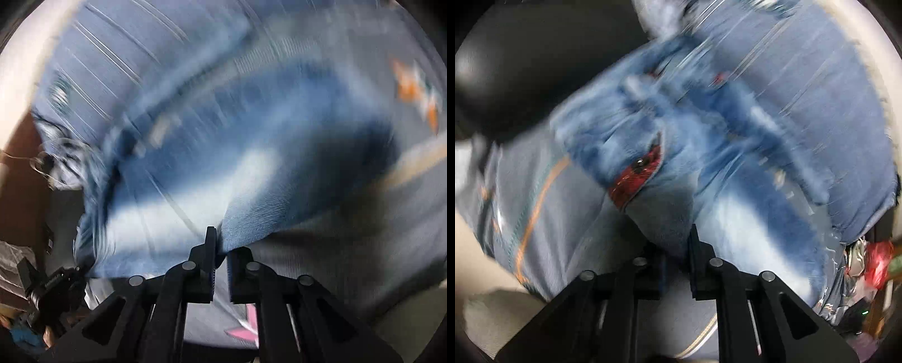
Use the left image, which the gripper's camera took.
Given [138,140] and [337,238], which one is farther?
[138,140]

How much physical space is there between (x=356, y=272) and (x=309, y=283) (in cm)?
6.7

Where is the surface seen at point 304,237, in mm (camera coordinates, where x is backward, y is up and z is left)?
(-121, -39, -65)

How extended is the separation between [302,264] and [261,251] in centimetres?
3.8

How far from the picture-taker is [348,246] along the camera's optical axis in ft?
0.319

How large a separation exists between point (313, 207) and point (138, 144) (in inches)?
12.03

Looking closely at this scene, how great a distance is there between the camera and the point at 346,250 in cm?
9.7

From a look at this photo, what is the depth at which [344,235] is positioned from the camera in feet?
0.334

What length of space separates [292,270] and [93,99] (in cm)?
55.3

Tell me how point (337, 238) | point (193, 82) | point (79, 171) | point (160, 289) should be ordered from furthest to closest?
point (79, 171) → point (193, 82) → point (337, 238) → point (160, 289)

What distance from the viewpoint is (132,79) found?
1.031ft

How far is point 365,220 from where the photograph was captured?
95mm

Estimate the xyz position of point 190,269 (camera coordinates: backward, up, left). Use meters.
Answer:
(-0.077, -0.041, 0.015)

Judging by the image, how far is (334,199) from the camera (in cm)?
11.3

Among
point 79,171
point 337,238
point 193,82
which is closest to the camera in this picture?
point 337,238

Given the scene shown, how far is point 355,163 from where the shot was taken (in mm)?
104

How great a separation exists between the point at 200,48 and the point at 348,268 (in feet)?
1.390

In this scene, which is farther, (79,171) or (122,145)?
(79,171)

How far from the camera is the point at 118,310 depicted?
51 millimetres

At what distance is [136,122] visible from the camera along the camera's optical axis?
30.5 cm

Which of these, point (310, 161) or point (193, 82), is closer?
point (310, 161)

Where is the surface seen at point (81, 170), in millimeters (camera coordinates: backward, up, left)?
(-412, 55, 447)

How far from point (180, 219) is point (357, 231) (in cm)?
17.3
